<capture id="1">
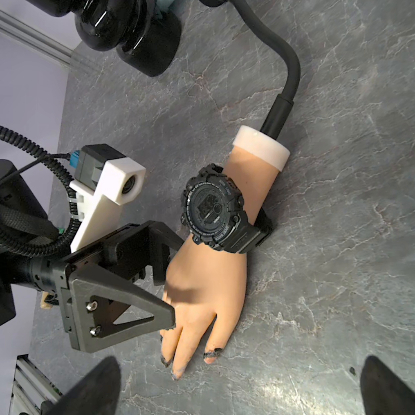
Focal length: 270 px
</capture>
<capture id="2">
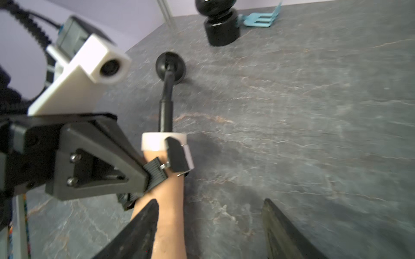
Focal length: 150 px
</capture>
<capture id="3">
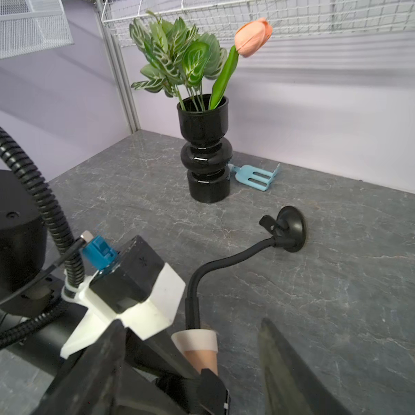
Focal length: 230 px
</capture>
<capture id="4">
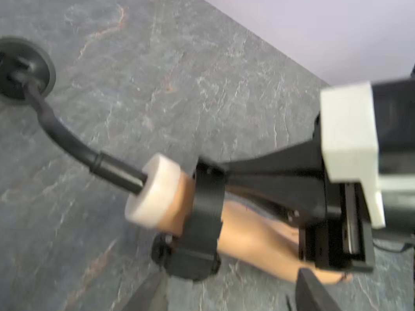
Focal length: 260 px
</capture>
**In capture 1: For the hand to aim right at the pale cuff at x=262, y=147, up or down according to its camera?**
Up, as the camera sees it.

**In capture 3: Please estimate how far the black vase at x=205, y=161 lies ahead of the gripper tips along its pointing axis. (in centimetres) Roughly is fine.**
36 cm in the pointing direction.

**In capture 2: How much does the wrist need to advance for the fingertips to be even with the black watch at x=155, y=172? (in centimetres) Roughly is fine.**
It's 4 cm.

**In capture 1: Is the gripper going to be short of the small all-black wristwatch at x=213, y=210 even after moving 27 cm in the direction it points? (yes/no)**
no

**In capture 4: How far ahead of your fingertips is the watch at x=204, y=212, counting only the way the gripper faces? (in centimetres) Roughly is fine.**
6 cm along the approach axis.

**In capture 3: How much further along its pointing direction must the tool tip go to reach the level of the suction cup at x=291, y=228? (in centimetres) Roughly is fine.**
Something like 24 cm.

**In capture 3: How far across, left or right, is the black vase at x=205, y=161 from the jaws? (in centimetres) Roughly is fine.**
3 cm to the right.

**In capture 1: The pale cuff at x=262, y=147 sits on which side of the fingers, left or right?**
Should be right.

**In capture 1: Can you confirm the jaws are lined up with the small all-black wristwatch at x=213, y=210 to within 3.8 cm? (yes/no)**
yes

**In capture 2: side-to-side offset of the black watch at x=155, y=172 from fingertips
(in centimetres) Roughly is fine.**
5 cm to the left to line up with the black watch at x=155, y=172.

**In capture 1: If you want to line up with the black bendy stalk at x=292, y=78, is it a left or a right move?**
The answer is right.

